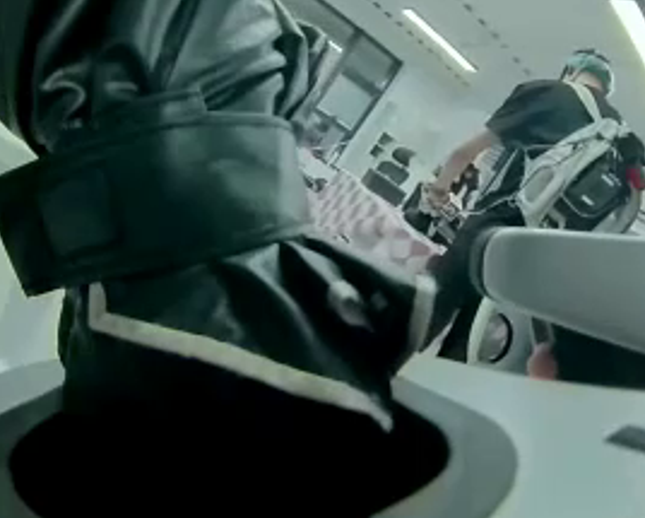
### Need to know the nearer one: the surface at x=352, y=44 or the surface at x=338, y=196.
The surface at x=338, y=196.

### Between the surface at x=547, y=297 and the surface at x=489, y=37, how much farther out is the latter?
12.1 feet.

### Please report the distance between the lens and the surface at x=56, y=227.
0.2 feet.

### Am I right that the surface at x=330, y=193 is closer to the camera than the surface at x=369, y=85, or not? (Y/N)
Y.

